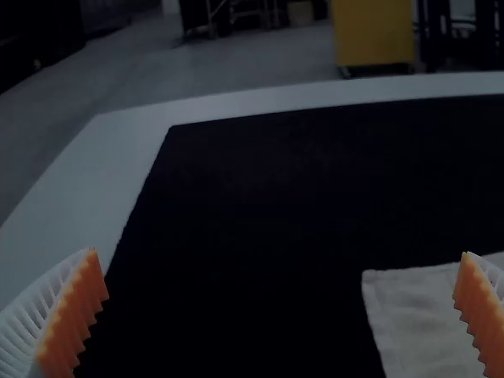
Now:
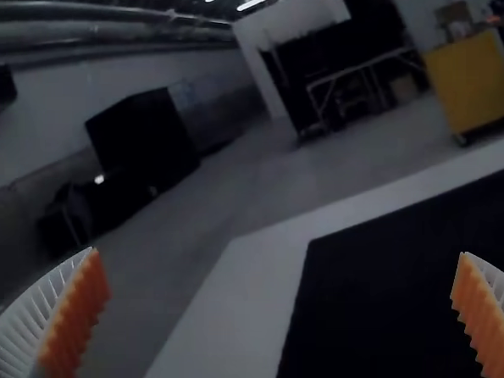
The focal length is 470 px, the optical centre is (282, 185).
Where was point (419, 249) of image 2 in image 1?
[280, 154]
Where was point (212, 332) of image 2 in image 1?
[58, 201]
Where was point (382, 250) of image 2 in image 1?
[241, 147]
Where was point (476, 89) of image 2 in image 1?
[374, 30]
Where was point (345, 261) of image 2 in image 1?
[201, 150]
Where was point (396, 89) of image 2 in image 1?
[293, 11]
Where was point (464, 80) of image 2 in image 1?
[364, 19]
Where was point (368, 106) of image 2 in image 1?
[259, 20]
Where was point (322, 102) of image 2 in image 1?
[216, 7]
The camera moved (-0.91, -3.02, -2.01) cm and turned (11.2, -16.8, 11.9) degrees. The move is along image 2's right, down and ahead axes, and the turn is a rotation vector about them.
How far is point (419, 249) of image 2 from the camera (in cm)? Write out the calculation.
Same point in image 1: (280, 154)
Lens distortion: too large to triangulate
Depth ≈ 69.8 cm
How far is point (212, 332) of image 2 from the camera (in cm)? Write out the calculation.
Same point in image 1: (58, 201)
Lens distortion: too large to triangulate
Depth ≈ 72.9 cm
